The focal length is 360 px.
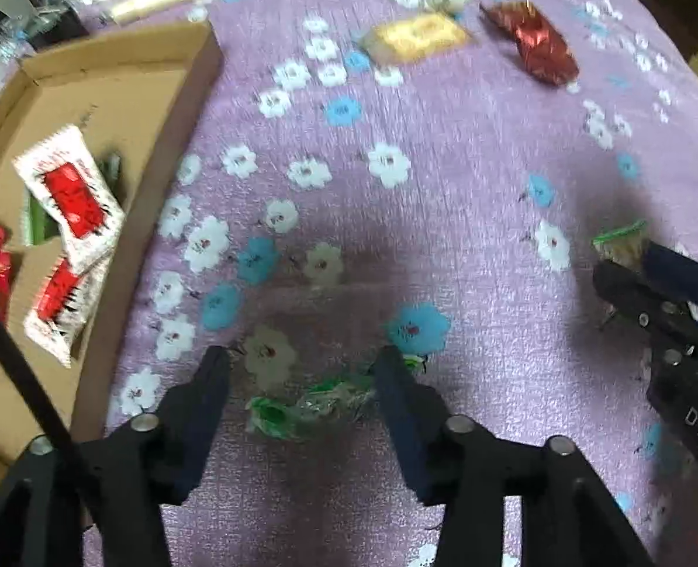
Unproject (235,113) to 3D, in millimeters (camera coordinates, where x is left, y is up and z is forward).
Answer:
(63, 98, 182)

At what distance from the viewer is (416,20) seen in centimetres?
20.1

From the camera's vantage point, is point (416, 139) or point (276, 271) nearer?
point (276, 271)

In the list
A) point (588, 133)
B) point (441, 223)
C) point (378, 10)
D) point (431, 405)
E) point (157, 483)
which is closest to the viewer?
point (157, 483)

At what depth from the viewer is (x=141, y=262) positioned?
0.152m

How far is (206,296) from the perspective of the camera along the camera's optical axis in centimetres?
15.2

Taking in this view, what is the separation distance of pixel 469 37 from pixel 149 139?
228 mm

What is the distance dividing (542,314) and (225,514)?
0.167 meters

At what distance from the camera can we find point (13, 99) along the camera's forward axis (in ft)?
0.558

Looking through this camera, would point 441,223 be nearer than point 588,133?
Yes

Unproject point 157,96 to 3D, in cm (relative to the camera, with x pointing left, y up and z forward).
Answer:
(12.1, 12.2, 18.6)

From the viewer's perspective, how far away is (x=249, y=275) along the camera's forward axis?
6.13 inches

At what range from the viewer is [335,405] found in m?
0.142

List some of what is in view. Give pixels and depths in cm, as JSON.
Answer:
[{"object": "cardboard box", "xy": [112, 73], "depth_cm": 19.3}, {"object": "small green-wrapped candy", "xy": [311, 404], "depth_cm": 14.2}]

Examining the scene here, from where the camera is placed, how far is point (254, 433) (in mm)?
137

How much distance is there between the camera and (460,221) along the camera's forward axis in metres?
0.166

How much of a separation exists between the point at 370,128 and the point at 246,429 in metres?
0.161

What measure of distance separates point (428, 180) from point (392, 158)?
2.2cm
